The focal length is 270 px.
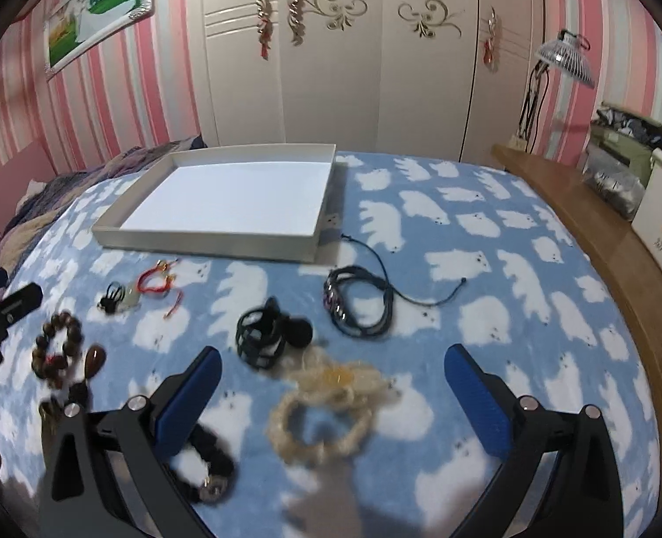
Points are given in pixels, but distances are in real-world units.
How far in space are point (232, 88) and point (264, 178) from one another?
109.8cm

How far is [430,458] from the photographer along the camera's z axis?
14.6 cm

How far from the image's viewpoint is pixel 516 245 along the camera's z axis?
29.7 centimetres

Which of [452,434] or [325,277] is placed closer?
[452,434]

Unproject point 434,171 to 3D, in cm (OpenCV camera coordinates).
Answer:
(18.4, -17.4, 43.2)

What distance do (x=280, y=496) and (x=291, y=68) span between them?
4.725 ft

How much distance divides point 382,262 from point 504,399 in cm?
22.1

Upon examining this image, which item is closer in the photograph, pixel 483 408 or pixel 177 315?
pixel 483 408

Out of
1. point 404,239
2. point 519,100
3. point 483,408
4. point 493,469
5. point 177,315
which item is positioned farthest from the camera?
point 519,100

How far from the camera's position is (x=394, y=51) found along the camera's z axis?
94.4 centimetres

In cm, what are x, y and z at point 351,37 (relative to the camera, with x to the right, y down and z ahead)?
(9.5, -108.2, 91.4)

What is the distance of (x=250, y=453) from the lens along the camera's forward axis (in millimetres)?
151

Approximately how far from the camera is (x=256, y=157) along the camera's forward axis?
17.77 inches

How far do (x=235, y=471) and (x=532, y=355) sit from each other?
0.881ft

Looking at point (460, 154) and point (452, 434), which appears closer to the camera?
point (452, 434)

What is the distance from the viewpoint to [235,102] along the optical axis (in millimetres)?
1136

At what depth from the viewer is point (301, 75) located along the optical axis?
1.05 m

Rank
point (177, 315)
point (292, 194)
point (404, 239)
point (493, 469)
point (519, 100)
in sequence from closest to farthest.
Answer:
point (493, 469) → point (177, 315) → point (404, 239) → point (292, 194) → point (519, 100)

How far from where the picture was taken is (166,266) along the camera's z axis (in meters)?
0.28

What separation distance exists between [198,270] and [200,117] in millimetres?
1350

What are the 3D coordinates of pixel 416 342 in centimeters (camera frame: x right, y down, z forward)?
(7.2, 6.2, 21.5)

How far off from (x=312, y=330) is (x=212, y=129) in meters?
1.45

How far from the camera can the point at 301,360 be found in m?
0.20
